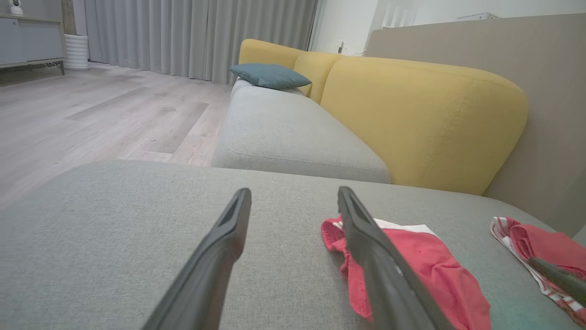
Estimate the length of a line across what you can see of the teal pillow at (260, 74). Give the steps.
True span ≈ 61.8 cm
Edges: (231, 71), (310, 81)
Span in the image = √((310 − 231)² + (81 − 71)²) = 80 px
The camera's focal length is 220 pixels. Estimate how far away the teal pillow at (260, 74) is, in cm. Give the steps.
Distance = focal length × true span / span in the image = 220 × 61.8 / 80 = 169.9 cm
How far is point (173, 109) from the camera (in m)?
1.842
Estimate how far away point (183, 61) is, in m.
3.172
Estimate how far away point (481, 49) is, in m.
0.822
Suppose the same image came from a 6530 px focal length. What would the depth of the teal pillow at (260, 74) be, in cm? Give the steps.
Distance = focal length × true span / span in the image = 6530 × 61.8 / 80 = 5044.4 cm
